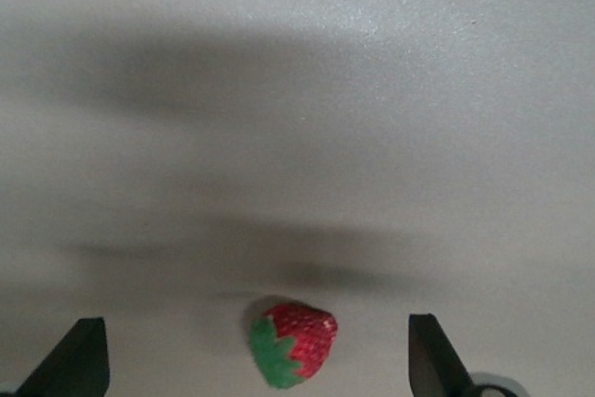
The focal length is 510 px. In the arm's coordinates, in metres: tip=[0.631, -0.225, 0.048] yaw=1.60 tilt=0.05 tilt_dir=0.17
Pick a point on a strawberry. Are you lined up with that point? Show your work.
Strawberry: pixel (291, 340)
Spot straight below the gripper: (265, 261)
Offset right in the picture ≈ 0.010 m
Offset up in the picture ≈ -0.025 m
Picture right, in the arm's axes = (cos(yaw), sin(yaw)) = (cos(1.60), sin(1.60)) = (-0.029, 1.000)
Picture up, in the arm's axes = (-sin(yaw), cos(yaw)) = (-1.000, -0.029)
Move = offset right × picture right + offset up × picture up = 0.010 × (-0.029, 1.000) + (-0.025) × (-1.000, -0.029) = (0.025, 0.011) m
Goal = tip + move = (0.631, -0.225) + (0.025, 0.011) = (0.656, -0.214) m
Distance to move = √(0.025² + 0.011²) = 0.027 m
Lined up (within 0.02 m)? 0.027 ≥ 0.02, so no
